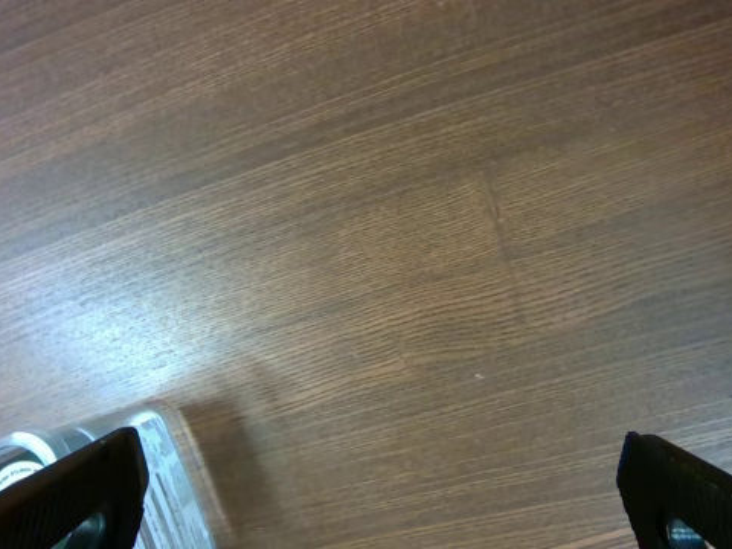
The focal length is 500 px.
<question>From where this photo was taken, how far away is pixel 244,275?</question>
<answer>As far as I can tell, pixel 244,275 is 12.4 in from the camera.</answer>
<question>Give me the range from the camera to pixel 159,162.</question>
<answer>Looking through the camera, pixel 159,162 is about 12.9 in away.</answer>
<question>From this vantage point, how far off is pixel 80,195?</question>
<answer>Measured from the camera, pixel 80,195 is 13.2 in away.</answer>
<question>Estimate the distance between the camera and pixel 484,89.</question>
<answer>The camera depth at pixel 484,89 is 11.6 in.</answer>
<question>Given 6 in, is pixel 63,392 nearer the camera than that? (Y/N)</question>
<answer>N</answer>
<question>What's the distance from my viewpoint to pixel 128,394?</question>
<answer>Pixel 128,394 is at a depth of 12.8 in.</answer>
